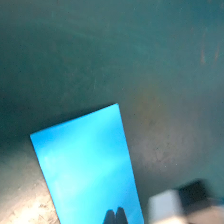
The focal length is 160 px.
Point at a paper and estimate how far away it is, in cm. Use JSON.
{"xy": [86, 164], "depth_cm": 17.1}
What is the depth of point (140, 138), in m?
0.21
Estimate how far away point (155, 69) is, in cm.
21.7
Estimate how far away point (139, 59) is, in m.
0.20
